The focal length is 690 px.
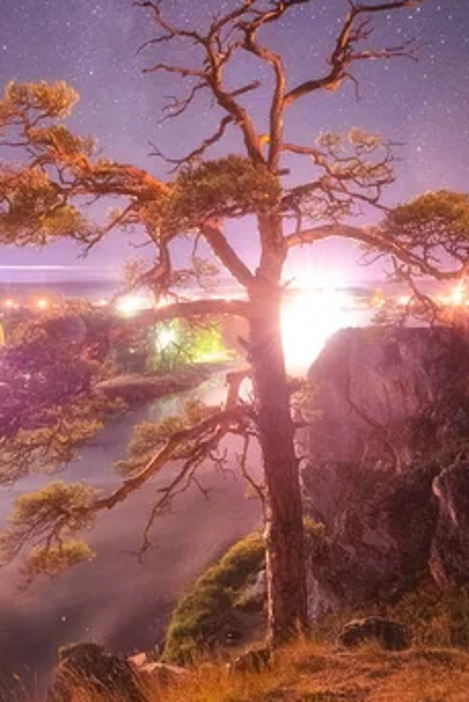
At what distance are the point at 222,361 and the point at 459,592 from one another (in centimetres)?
5556

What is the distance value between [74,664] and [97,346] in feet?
14.2

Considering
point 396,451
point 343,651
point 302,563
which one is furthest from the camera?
point 396,451

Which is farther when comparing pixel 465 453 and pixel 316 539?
pixel 316 539

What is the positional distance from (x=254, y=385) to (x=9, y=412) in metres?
3.68

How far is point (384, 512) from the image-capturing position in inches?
575

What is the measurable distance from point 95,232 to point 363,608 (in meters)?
8.92

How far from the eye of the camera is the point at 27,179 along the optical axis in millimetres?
9477

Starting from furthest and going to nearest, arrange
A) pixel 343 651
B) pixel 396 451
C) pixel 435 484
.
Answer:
pixel 396 451 > pixel 435 484 > pixel 343 651

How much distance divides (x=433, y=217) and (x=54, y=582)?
63.2 ft

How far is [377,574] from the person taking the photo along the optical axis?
14.3m

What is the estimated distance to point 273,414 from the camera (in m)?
10.7

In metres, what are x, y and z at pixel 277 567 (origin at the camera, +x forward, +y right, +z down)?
(10.90, 0.66, 3.30)

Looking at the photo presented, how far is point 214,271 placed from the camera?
11246 millimetres

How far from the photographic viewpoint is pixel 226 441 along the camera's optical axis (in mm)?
37374

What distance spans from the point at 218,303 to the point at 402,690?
18.4 feet

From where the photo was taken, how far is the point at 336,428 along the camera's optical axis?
17.5 meters

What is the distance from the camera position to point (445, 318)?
10876mm

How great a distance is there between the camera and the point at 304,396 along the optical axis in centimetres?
1639

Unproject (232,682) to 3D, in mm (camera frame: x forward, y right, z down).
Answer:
(7865, -26, 3615)

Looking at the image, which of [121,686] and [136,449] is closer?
[121,686]

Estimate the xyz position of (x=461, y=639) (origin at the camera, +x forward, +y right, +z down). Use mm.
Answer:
(10631, 3365, 4252)

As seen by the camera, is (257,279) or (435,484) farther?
(435,484)
